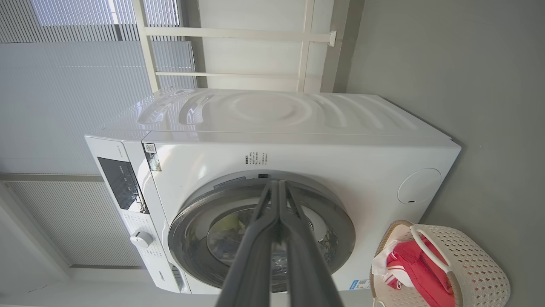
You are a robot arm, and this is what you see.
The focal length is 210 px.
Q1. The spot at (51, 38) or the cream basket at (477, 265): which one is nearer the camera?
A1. The cream basket at (477, 265).

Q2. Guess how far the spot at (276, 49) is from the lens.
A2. About 105.4 centimeters.

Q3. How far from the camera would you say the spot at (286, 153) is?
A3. About 38.7 centimeters.

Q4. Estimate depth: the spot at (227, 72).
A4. About 109.8 centimeters.

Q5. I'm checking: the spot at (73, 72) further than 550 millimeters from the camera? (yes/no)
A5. Yes.

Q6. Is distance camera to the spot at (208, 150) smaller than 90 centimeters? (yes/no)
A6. Yes.

